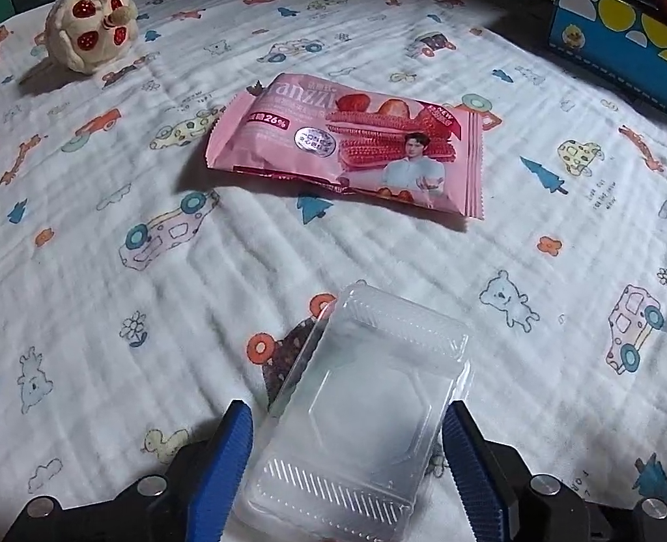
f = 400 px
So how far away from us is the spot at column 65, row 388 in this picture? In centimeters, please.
12.7 centimeters.
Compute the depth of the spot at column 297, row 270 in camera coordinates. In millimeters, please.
157 millimeters.
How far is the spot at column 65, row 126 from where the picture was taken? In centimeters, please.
22.8 centimeters.
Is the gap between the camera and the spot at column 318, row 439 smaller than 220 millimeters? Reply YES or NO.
YES.
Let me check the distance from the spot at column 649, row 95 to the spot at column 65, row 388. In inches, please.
18.3 inches.
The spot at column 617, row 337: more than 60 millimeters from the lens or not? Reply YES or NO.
YES.
